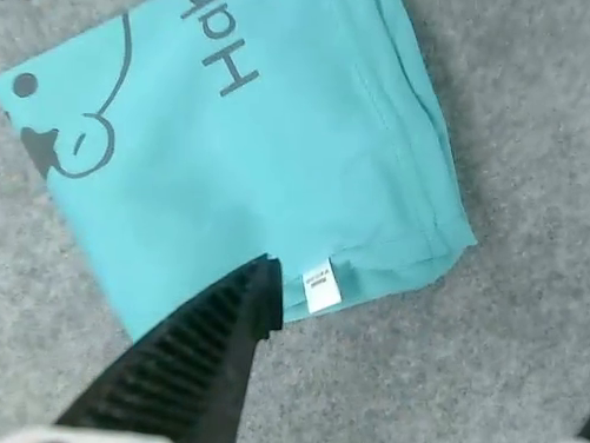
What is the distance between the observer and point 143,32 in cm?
21.0

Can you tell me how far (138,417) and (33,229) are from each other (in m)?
0.184

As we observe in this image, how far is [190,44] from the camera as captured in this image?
0.207m

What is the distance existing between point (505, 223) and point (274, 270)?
5.90 inches

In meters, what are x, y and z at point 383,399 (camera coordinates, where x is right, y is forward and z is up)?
(0.042, 0.256, -0.084)

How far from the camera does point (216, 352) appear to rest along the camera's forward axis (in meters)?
0.102

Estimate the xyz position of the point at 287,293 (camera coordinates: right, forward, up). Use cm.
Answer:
(-0.3, 21.9, -2.9)

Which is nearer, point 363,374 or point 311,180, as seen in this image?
point 311,180

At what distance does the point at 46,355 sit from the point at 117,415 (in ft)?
0.623

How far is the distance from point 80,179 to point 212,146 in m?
0.054

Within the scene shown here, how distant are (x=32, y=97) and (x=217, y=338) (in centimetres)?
16.1

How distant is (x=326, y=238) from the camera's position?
0.213 m

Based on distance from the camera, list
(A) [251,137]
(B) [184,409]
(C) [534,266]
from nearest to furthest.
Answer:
(B) [184,409] → (A) [251,137] → (C) [534,266]

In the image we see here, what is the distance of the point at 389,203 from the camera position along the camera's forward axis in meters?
0.209

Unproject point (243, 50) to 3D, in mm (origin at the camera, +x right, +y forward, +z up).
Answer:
(-20, 205, 66)

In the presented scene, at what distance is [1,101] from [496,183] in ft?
0.699

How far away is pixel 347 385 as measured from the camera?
0.255 m

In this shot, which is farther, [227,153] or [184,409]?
[227,153]

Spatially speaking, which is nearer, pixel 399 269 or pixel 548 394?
pixel 399 269

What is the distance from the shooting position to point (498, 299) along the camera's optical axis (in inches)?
9.76

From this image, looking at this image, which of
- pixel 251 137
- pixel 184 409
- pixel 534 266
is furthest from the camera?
pixel 534 266

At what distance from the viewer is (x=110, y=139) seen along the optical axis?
0.213 m

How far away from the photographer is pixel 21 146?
0.237m
